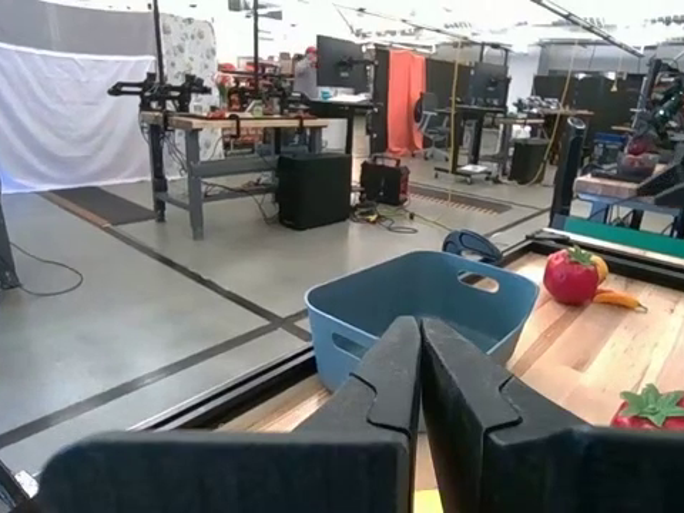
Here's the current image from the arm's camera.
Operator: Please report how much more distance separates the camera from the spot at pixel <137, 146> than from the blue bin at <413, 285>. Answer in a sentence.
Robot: In this image, the spot at pixel <137, 146> is behind the blue bin at <413, 285> by roughly 455 cm.
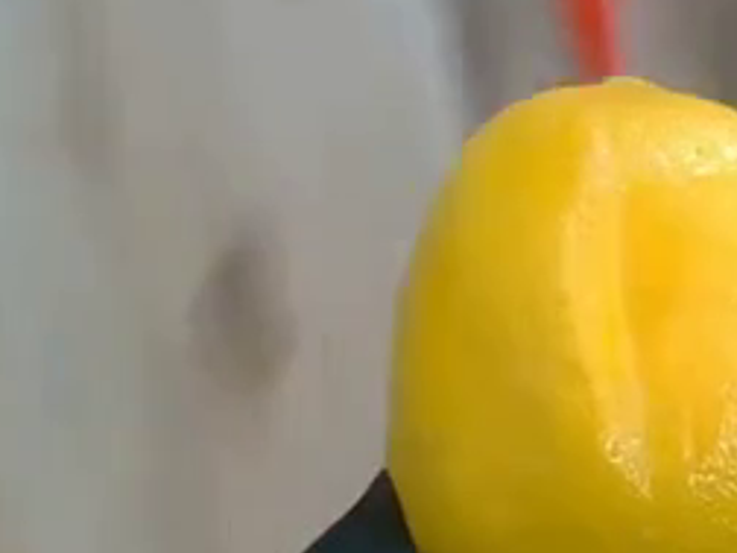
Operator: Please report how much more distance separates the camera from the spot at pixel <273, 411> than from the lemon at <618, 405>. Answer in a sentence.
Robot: In this image, the spot at pixel <273, 411> is behind the lemon at <618, 405> by roughly 17 cm.
